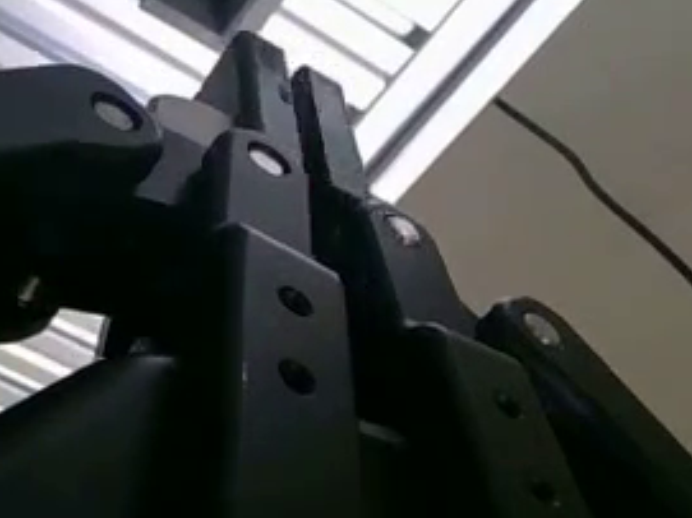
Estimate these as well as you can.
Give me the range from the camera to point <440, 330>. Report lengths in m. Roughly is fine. About 0.10m.
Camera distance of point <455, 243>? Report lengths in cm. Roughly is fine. About 150cm.
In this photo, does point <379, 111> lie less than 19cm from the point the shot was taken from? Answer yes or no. No.
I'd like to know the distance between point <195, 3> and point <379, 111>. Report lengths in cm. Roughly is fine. About 9cm.
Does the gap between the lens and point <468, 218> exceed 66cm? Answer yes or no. Yes.
